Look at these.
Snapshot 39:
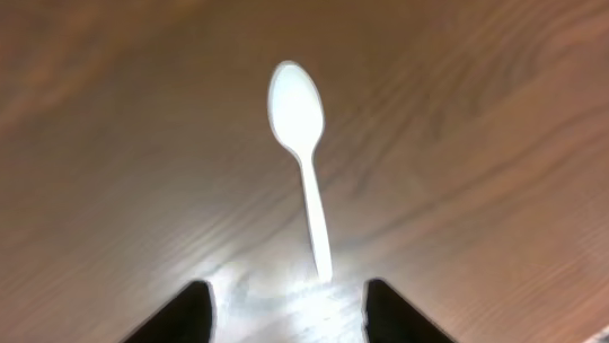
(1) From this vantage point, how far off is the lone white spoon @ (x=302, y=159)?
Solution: 272mm
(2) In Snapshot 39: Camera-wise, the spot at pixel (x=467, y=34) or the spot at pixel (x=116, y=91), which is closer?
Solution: The spot at pixel (x=116, y=91)
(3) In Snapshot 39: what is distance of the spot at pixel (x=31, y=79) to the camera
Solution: 226mm
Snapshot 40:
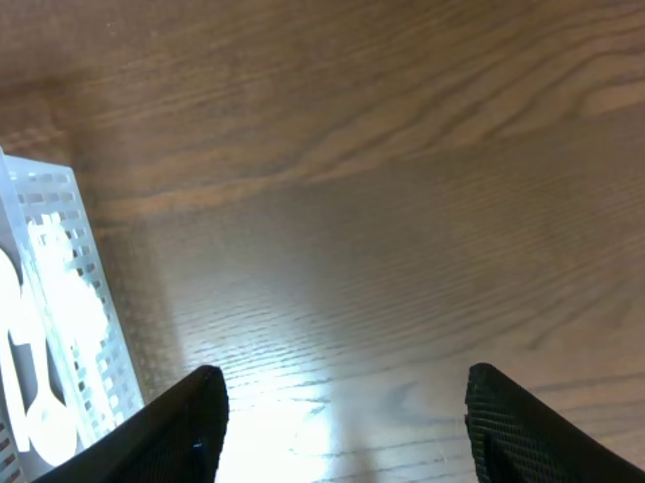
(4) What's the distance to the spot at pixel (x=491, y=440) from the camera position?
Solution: 80mm
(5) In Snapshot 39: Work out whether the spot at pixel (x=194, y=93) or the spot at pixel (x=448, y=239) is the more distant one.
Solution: The spot at pixel (x=448, y=239)
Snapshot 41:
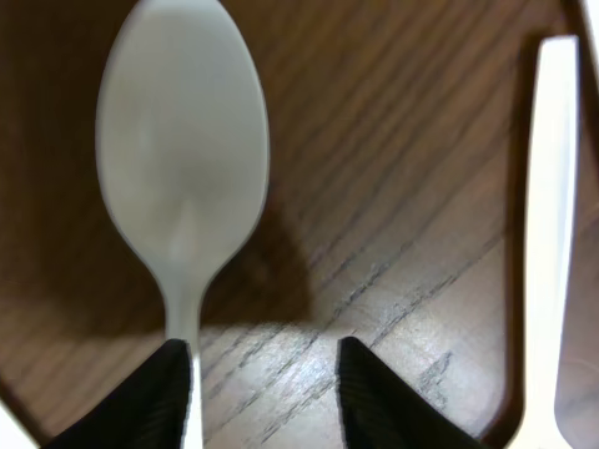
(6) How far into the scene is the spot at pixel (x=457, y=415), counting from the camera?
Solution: 124mm
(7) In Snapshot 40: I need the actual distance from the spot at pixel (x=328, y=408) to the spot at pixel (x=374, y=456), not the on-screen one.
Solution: 59mm
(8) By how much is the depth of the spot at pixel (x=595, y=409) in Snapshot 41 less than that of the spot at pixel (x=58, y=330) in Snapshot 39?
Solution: 137mm
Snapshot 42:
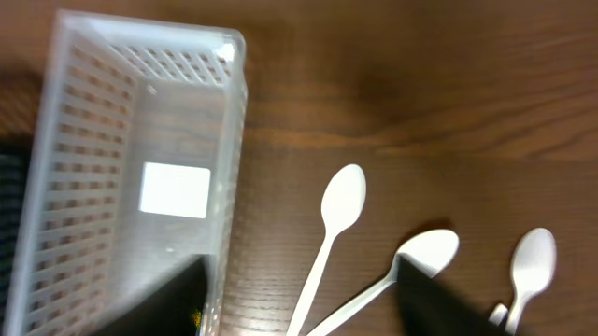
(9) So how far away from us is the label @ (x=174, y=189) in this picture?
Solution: 279mm
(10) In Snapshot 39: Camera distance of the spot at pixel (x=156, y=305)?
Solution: 275mm
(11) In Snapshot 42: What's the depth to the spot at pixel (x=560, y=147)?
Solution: 284mm
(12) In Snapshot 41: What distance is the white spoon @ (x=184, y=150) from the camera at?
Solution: 99mm
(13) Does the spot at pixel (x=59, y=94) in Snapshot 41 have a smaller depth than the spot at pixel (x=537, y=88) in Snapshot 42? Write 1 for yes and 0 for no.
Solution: 1
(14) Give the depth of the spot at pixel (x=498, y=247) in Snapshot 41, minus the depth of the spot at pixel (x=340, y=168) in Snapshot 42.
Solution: -169mm
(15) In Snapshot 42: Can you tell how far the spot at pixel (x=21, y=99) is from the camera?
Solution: 286mm
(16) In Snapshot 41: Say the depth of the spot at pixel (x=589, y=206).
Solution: 114mm
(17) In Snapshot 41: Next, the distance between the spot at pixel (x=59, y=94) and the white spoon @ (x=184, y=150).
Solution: 33mm
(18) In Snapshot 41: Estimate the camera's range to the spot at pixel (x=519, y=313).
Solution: 118mm
